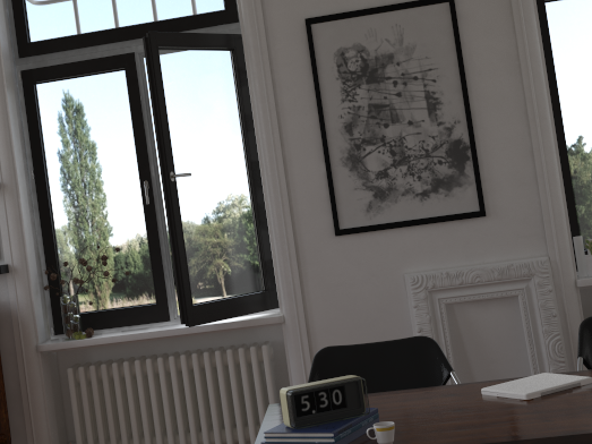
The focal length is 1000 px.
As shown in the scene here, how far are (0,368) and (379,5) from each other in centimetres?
320

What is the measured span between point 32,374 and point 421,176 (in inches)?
105

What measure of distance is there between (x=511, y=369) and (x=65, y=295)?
2742mm

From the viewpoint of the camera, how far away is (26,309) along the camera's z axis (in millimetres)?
6157

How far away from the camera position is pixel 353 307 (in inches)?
240

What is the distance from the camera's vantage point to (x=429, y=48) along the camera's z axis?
604 centimetres

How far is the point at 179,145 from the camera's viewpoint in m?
5.93

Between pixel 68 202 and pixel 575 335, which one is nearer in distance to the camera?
pixel 575 335

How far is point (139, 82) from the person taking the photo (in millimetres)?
6401

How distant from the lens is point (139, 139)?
640 centimetres

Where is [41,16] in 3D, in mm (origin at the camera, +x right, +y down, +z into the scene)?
(-1674, -1354, 6447)

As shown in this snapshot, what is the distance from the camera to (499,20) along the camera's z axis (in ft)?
19.8

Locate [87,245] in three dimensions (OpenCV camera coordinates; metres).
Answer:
(-1.35, 0.15, 6.44)

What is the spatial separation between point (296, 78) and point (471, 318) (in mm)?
1762

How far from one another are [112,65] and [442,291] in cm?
251

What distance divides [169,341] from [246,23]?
2.10 m

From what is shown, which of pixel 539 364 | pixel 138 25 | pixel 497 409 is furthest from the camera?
pixel 138 25

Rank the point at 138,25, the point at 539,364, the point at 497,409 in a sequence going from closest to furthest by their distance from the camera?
the point at 497,409 → the point at 539,364 → the point at 138,25

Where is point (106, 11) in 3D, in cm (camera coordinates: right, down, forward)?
(-123, -137, 643)

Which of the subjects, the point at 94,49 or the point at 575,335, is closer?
the point at 575,335

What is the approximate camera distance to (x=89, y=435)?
6285 millimetres

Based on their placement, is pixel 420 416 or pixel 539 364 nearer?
pixel 420 416

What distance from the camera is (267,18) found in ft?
20.0
